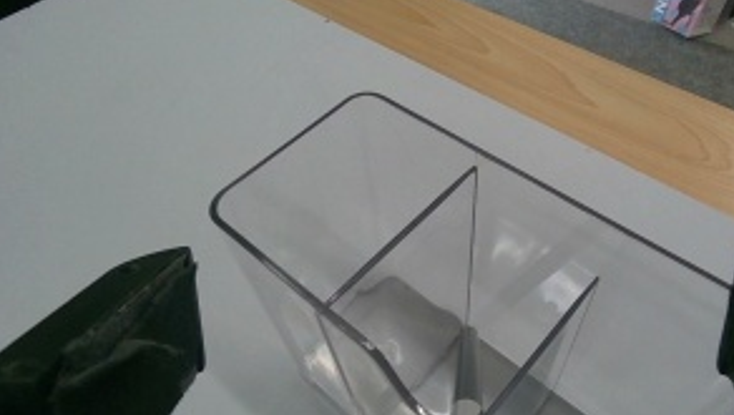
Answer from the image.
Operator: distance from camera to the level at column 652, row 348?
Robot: There isn't a level in this view.
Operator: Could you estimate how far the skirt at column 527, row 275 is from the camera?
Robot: The camera can't see the skirt from here.
